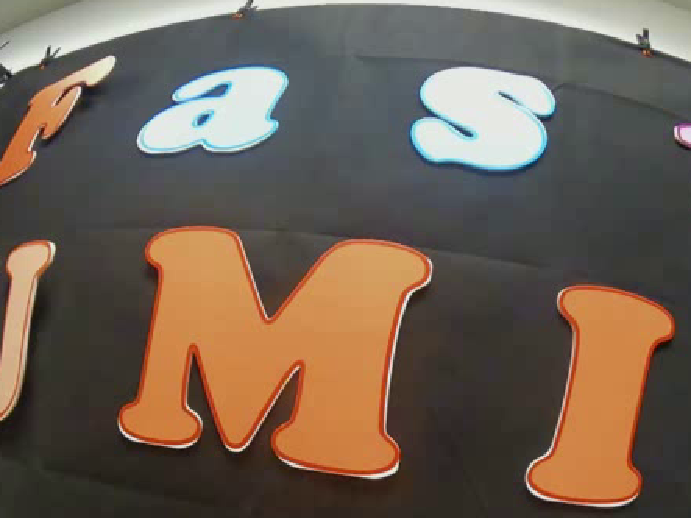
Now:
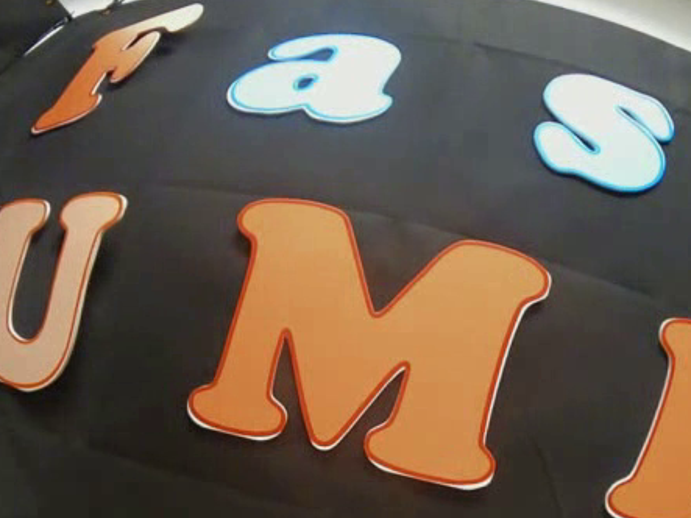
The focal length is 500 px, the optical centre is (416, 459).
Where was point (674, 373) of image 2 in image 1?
[580, 342]
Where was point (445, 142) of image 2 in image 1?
[326, 154]
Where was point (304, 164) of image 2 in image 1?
[203, 193]
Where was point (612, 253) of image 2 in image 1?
[500, 233]
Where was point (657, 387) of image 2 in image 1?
[564, 358]
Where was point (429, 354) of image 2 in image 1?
[321, 351]
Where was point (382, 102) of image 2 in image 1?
[270, 126]
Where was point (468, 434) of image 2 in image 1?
[368, 424]
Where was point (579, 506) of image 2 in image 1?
[497, 488]
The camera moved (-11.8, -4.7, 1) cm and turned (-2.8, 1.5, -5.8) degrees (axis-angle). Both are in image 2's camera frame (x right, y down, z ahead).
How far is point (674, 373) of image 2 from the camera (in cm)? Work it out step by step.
Same point in image 1: (580, 342)
Lens distortion: too large to triangulate
Depth by eye ≈ 56.1 cm
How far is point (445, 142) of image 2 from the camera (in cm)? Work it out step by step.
Same point in image 1: (326, 154)
Lens distortion: too large to triangulate
Depth by eye ≈ 49.1 cm
